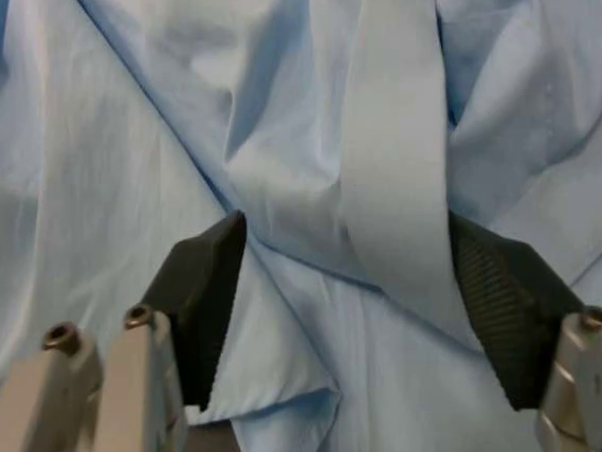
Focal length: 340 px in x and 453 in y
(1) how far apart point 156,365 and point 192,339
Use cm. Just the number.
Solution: 1.3
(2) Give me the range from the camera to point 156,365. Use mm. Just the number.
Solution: 76
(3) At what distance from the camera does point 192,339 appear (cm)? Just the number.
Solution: 8.8
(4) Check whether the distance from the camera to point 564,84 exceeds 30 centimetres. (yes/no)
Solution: No.
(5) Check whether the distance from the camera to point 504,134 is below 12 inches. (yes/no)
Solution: Yes.
